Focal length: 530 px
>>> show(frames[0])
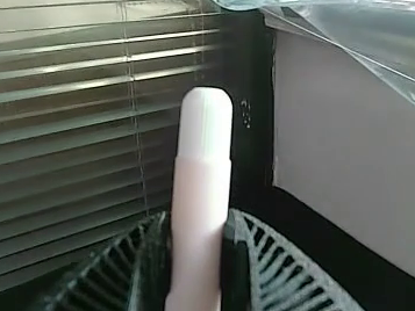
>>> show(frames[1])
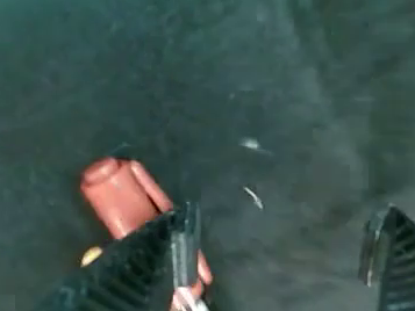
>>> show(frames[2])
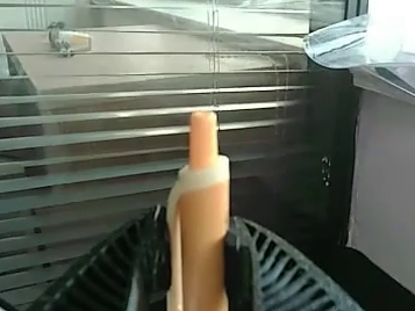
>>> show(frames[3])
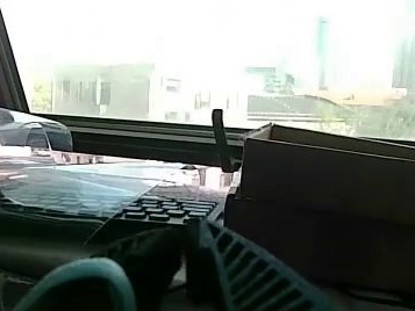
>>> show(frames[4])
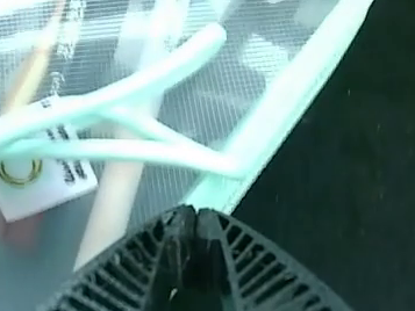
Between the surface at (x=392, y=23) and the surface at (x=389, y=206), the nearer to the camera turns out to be the surface at (x=389, y=206).
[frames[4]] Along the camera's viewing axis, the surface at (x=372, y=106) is 19.4 centimetres out.
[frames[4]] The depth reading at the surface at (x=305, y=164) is 18.8 centimetres.
